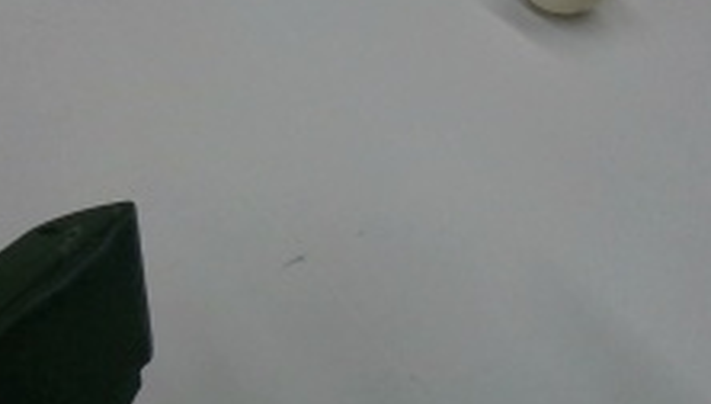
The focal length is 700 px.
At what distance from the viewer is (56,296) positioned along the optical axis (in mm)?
72

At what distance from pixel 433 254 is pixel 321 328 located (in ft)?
0.12

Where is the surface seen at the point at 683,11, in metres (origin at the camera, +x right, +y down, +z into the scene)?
(0.136, -0.079, 0.275)

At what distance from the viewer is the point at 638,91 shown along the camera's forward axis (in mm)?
236

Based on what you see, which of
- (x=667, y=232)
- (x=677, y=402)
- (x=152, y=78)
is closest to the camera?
(x=677, y=402)

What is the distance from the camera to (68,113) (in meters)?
0.20

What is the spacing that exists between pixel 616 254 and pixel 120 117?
14.5 cm

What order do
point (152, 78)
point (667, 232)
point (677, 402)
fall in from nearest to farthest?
point (677, 402) < point (667, 232) < point (152, 78)

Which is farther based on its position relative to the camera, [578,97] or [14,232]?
[578,97]

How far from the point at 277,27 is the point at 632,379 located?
15.8 cm

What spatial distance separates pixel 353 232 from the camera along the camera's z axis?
18.4 cm

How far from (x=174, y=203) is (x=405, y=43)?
101 millimetres

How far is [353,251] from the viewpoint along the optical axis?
18.0cm

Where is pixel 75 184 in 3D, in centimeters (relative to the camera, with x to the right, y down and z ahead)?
(-7.2, -0.5, 18.7)

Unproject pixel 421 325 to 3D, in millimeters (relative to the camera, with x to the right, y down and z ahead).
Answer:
(16, 29, 167)

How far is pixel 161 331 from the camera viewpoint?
6.34 inches

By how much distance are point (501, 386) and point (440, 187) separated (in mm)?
61

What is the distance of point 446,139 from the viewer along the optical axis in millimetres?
211

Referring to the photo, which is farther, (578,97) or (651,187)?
(578,97)

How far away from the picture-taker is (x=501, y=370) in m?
0.16

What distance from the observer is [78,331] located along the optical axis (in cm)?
7.6

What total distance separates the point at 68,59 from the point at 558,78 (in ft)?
0.52

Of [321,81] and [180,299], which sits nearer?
[180,299]
